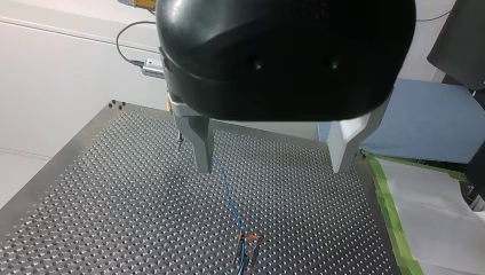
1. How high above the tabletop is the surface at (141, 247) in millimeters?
Its height is 0 mm.
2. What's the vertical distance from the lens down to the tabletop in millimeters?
It's 526 mm up.
